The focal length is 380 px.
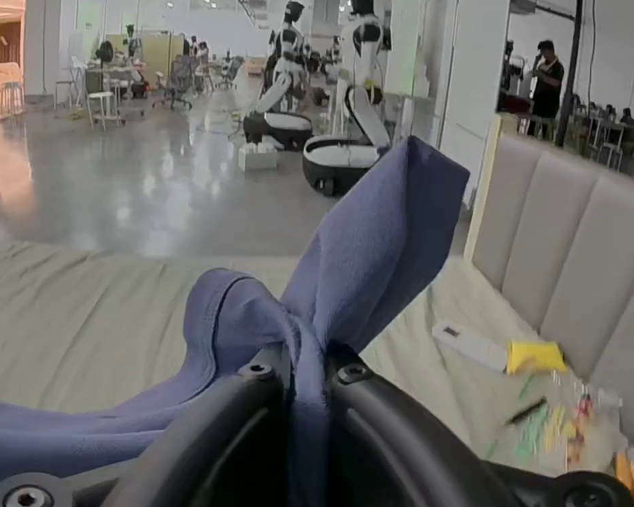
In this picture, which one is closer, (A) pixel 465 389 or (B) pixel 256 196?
(A) pixel 465 389

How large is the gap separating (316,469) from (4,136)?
5597 millimetres

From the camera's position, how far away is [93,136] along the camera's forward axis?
392.4 cm

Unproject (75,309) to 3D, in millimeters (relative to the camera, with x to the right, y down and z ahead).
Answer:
(-461, 125, 649)

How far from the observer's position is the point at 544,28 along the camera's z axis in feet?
19.306

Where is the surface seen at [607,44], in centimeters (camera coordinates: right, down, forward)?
(567.5, -368.3, 519.2)

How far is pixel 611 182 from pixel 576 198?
7.7 centimetres

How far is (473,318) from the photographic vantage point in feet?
2.442

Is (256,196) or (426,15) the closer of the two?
(256,196)

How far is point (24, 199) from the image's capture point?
7.325 ft

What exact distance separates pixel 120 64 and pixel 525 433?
6625mm

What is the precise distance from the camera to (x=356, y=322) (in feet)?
0.370

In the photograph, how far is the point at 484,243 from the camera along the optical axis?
0.901m

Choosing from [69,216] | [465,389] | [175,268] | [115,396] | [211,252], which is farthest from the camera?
[69,216]

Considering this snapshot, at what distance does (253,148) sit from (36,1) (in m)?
5.530

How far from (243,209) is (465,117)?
1.794 meters

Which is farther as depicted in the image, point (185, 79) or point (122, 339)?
point (185, 79)

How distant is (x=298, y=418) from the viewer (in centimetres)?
9.2

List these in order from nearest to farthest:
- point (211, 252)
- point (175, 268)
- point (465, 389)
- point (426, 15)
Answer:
point (465, 389) → point (175, 268) → point (211, 252) → point (426, 15)

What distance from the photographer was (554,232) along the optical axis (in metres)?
0.640

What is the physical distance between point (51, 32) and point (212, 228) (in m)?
5.835

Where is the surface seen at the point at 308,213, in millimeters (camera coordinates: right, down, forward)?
(-56, -252, 2454)

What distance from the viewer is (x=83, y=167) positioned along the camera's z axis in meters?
2.969
